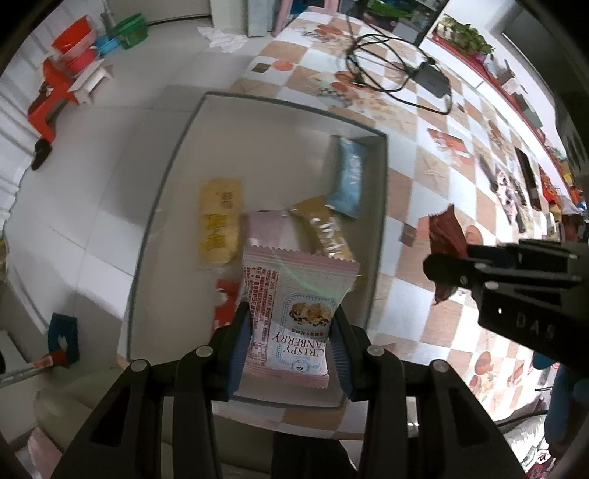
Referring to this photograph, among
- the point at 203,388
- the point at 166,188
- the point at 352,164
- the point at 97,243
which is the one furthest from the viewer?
the point at 97,243

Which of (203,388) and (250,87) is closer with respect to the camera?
(203,388)

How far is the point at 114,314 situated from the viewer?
2.301 feet

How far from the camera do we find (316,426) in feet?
0.669

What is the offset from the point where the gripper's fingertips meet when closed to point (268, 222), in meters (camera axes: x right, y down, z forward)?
(-0.020, -0.062, 0.082)

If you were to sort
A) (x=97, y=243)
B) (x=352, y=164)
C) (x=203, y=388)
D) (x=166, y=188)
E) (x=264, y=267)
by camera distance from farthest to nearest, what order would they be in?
(x=97, y=243) → (x=352, y=164) → (x=166, y=188) → (x=264, y=267) → (x=203, y=388)

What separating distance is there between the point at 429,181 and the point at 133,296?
0.376m

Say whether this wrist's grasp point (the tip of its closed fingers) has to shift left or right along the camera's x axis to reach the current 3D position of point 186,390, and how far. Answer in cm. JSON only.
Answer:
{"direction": "left", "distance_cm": 3.3}

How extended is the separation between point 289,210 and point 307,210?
0.019 m

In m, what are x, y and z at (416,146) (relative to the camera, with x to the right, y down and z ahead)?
(0.184, -0.152, 0.266)

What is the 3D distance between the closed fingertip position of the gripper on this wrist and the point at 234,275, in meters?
0.096

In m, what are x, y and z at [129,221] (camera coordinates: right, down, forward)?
(-0.661, -0.123, 0.755)

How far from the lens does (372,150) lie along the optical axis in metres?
0.243

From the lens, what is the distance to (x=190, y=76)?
2.945 ft

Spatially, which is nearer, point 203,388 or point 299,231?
point 203,388

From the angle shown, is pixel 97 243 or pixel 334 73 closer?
pixel 334 73

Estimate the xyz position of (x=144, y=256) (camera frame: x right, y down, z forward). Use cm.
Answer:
(-13.3, 0.5, 17.7)

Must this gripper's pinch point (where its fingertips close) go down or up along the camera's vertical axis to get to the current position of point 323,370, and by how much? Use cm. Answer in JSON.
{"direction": "down", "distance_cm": 3.5}

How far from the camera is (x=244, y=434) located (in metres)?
0.689

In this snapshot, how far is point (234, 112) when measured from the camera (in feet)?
0.736

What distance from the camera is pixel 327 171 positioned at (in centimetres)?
23.7

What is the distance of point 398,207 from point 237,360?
248 millimetres

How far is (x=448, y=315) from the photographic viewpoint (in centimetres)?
24.3

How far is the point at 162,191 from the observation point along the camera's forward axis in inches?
7.26

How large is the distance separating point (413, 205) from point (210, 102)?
278mm

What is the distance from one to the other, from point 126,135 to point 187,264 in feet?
3.716

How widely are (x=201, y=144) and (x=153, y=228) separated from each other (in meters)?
0.111
